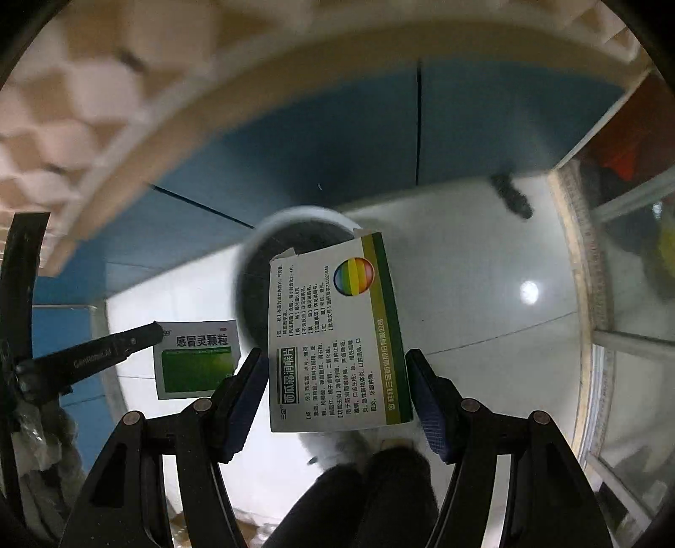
Any flattened medicine box in view? Reply YES or NO. YES.
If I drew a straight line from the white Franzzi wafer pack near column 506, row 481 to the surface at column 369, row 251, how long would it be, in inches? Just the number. No white Franzzi wafer pack in this image.
